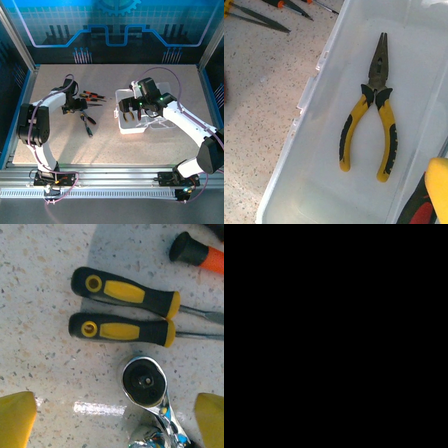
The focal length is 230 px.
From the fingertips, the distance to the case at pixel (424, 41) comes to 0.229 metres.
